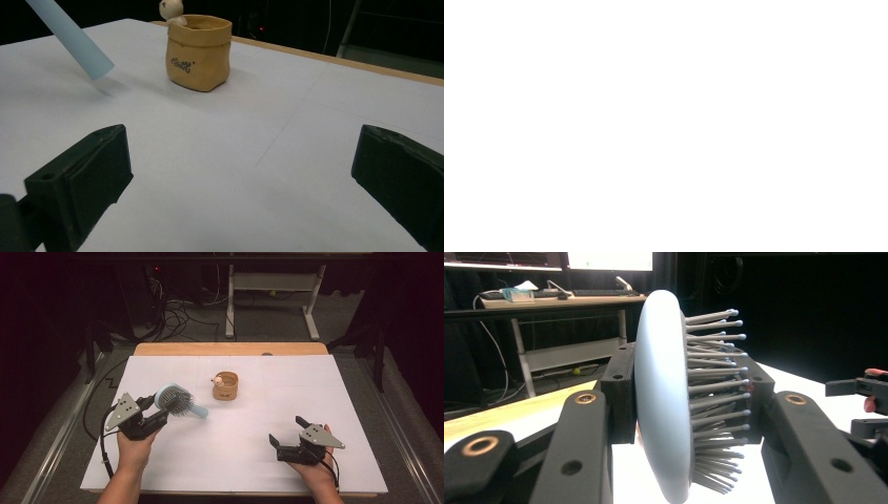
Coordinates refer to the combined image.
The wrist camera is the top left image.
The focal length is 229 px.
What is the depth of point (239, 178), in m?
0.180
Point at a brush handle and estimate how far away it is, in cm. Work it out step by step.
Position in the image: (70, 35)
Edge pixels: (61, 42), (77, 25)
Apparent span = sqrt((77 - 61)^2 + (42 - 25)^2) = 23 px
Actual span: about 2.4 cm
Depth = focal length * actual span / apparent span = 229 * 2.4 / 23 = 23.9 cm
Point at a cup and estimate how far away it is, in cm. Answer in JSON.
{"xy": [199, 50], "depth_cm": 25.9}
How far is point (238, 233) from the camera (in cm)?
14.4
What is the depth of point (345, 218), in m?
0.154
